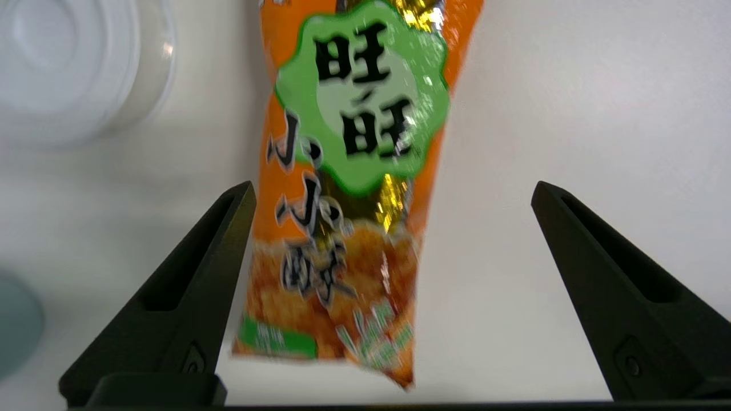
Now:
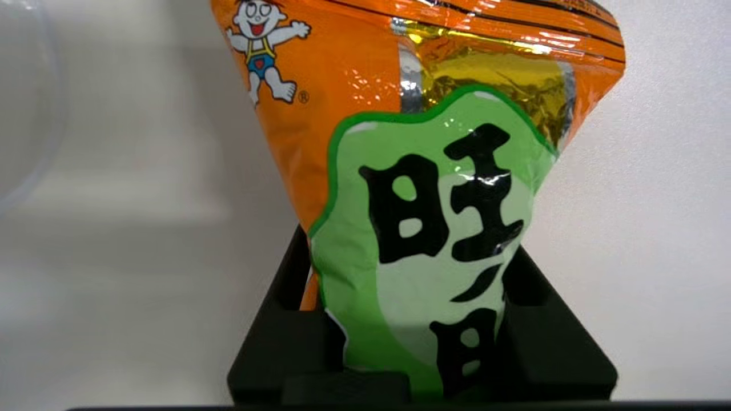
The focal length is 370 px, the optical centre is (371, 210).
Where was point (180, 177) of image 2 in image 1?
[240, 109]
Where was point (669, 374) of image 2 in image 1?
hidden
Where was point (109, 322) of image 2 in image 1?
[193, 208]
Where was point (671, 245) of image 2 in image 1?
[597, 166]
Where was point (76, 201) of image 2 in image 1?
[182, 125]
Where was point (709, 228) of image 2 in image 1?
[628, 152]
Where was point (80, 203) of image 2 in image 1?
[184, 126]
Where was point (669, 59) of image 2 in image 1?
[560, 21]
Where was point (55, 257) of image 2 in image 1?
[168, 161]
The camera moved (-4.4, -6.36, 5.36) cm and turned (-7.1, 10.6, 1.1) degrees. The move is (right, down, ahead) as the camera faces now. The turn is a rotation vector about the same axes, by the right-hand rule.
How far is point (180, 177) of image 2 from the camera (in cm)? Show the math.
Match in image 1: (240, 109)
Lens distortion: small
With the camera's turn undone = (240, 109) rotated by (7.1, -10.6, -1.1) degrees = (145, 49)
Shift in y = 49 - 177 = -128 px
Pixels from centre = 49 - 210 = -161 px
Depth = (focal length × move down - pixels from centre × move ahead) / shift = (370 × (-6.36) - (-161) × 5.36) / (-128) = (-2353.2 - (-862.96)) / (-128) = -1490.24 / (-128) = 11.6 cm
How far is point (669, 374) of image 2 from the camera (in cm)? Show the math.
Match in image 1: hidden, so can't triangulate
Estimated depth ≈ 17.9 cm
